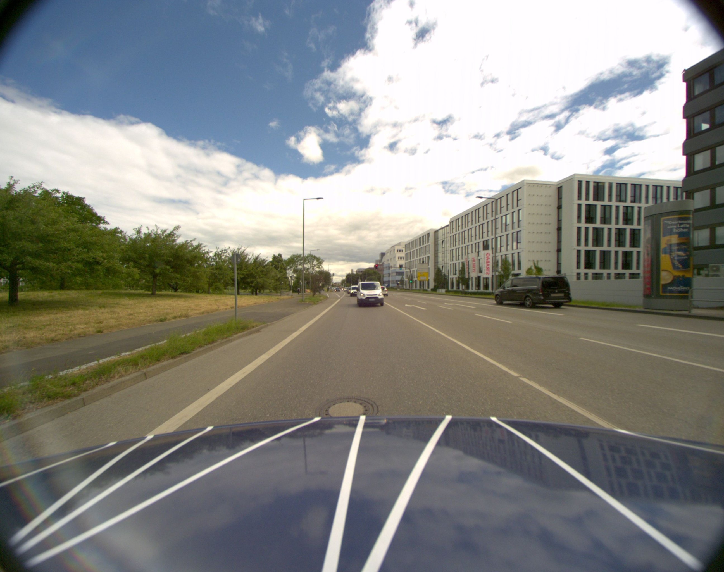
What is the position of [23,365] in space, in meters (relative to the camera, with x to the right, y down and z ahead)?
(-7.44, 1.67, 5.57)

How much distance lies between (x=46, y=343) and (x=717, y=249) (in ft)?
134

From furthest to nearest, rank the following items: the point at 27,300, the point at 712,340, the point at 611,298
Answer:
the point at 611,298 > the point at 27,300 > the point at 712,340

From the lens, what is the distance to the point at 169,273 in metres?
18.6

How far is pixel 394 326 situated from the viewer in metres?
10.3

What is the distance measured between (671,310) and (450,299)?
625 inches

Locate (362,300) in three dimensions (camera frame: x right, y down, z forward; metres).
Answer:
(-0.06, 0.92, 19.38)

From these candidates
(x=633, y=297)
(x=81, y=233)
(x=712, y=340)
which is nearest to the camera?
(x=712, y=340)

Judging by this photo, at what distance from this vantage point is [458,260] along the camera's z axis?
6115cm

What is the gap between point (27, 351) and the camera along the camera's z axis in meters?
6.51

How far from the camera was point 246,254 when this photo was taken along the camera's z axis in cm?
3474

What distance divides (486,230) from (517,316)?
143 feet

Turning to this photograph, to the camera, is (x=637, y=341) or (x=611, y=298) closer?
(x=637, y=341)

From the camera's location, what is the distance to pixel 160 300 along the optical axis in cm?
1738

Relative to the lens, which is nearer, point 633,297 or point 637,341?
point 637,341

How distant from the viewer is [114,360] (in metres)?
5.62

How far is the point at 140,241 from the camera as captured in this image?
17488mm

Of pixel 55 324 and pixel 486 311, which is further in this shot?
pixel 486 311

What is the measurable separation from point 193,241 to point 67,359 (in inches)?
664

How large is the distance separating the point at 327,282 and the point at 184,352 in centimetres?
2633

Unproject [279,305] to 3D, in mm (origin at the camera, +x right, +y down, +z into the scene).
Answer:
(-7236, 1438, 21829)

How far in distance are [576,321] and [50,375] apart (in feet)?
50.8

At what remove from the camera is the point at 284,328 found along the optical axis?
10.8 metres
